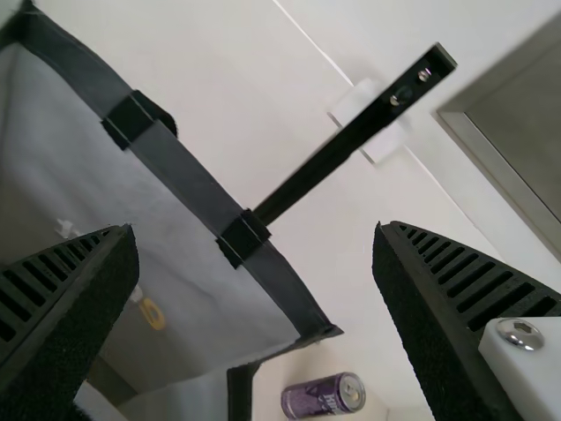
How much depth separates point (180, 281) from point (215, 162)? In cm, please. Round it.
36 cm
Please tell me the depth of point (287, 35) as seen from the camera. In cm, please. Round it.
47 cm
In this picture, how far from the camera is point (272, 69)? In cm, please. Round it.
51 cm
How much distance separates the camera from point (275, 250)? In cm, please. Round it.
24 cm
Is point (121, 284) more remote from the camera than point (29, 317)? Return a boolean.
True
